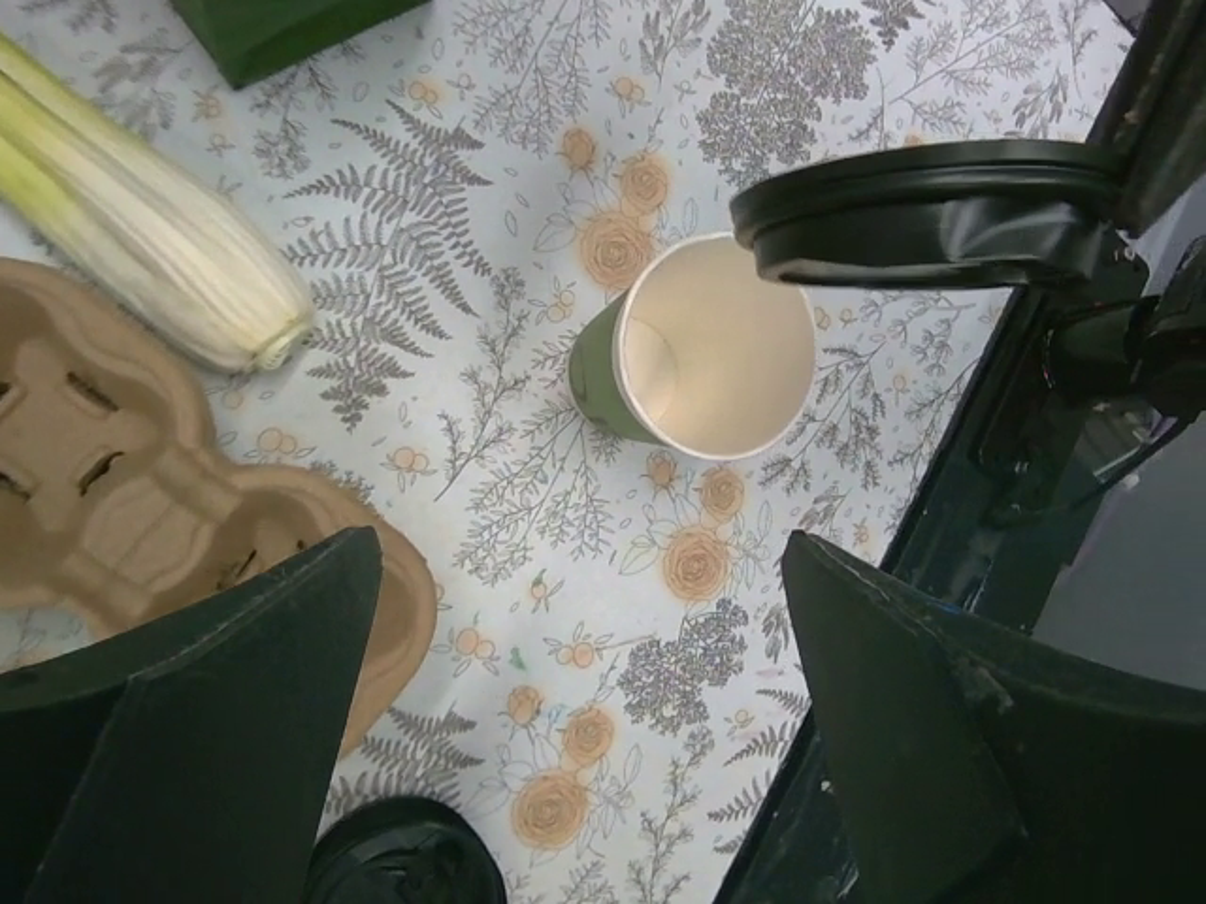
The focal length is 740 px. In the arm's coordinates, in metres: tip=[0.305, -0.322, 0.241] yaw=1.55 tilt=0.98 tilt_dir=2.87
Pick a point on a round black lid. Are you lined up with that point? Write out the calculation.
Round black lid: at (933, 211)
Where the gripper would land if it went straight down: (428, 519)
Error right in the image ≈ 0.067 m
Error up in the image ≈ 0.069 m
Image right, in the arm's axes = (cos(yaw), sin(yaw)) = (cos(1.55), sin(1.55)) = (0.021, 1.000)
Image up, in the arm's axes = (-sin(yaw), cos(yaw)) = (-1.000, 0.021)
Move = error right × image right + error up × image up = 0.067 × (0.021, 1.000) + 0.069 × (-1.000, 0.021) = (-0.068, 0.068) m
New position = tip + move = (0.305, -0.322) + (-0.068, 0.068) = (0.237, -0.254) m
Distance to move = √((-0.068)² + 0.068²) = 0.096 m
Lined up (within 0.02 m)? 0.096 ≥ 0.02, so no
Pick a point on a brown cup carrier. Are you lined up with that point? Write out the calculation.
Brown cup carrier: at (112, 471)
Where the gripper would land if it went straight down: (428, 519)
Error right in the image ≈ -0.126 m
Error up in the image ≈ 0.020 m
Image right, in the arm's axes = (cos(yaw), sin(yaw)) = (cos(1.55), sin(1.55)) = (0.021, 1.000)
Image up, in the arm's axes = (-sin(yaw), cos(yaw)) = (-1.000, 0.021)
Move = error right × image right + error up × image up = -0.126 × (0.021, 1.000) + 0.020 × (-1.000, 0.021) = (-0.023, -0.126) m
New position = tip + move = (0.305, -0.322) + (-0.023, -0.126) = (0.282, -0.448) m
Distance to move = √((-0.023)² + (-0.126)²) = 0.128 m
Lined up (within 0.02 m)? 0.128 ≥ 0.02, so no
